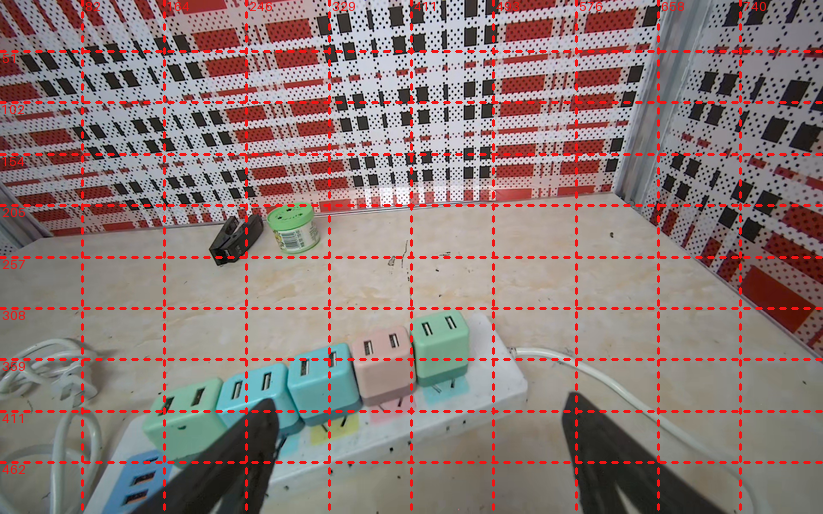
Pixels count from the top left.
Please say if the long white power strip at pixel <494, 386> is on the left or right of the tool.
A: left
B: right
B
